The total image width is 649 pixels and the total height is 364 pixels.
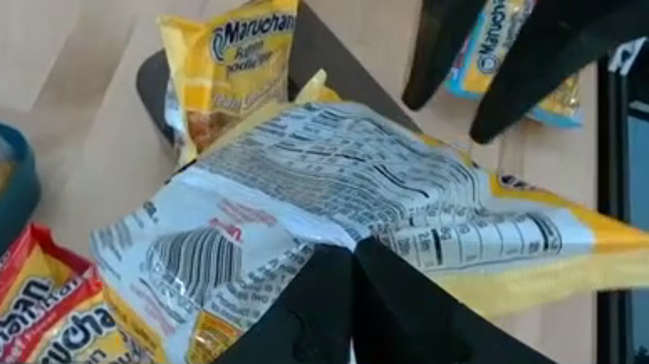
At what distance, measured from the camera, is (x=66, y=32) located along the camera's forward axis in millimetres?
429

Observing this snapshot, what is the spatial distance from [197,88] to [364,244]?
0.227 meters

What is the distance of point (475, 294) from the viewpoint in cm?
12.5

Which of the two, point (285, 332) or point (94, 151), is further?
point (94, 151)

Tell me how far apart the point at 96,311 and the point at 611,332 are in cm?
38.7

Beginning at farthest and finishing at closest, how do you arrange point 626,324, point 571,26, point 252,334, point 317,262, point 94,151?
1. point 626,324
2. point 94,151
3. point 571,26
4. point 317,262
5. point 252,334

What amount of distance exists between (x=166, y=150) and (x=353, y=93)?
0.150 meters

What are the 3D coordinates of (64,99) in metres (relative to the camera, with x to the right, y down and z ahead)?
(-0.204, -0.064, 0.410)

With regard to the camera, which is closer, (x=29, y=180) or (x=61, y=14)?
(x=29, y=180)

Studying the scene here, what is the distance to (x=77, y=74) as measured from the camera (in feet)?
1.376

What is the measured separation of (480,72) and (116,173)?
30.9 cm

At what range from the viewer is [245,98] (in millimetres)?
351

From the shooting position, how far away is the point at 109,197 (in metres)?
0.393

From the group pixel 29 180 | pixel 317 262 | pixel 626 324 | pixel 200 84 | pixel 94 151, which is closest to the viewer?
pixel 317 262

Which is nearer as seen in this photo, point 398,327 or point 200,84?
point 398,327

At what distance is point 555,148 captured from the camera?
494mm

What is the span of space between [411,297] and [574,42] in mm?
156

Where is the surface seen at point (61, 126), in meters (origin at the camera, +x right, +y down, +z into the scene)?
(-0.202, -0.042, 0.402)

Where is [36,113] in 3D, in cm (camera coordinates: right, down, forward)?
(-22.2, -5.3, 40.1)

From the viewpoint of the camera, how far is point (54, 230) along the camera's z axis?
376mm

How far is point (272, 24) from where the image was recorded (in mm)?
354

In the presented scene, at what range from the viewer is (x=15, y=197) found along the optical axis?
0.338 m

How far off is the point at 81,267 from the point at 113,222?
0.247ft
